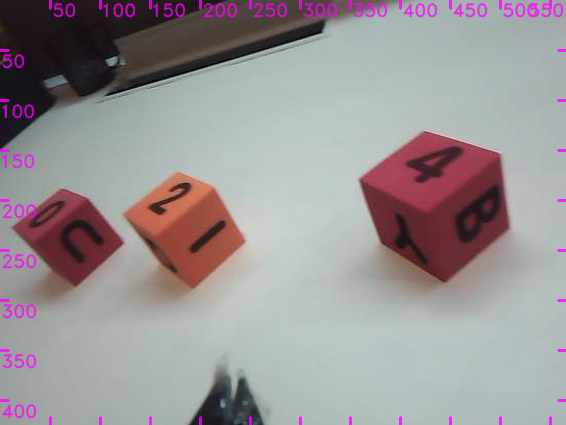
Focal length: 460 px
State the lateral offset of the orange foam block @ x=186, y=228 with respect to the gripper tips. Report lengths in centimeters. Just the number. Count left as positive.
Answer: 5.3
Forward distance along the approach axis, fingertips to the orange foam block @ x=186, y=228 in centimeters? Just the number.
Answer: 18.5
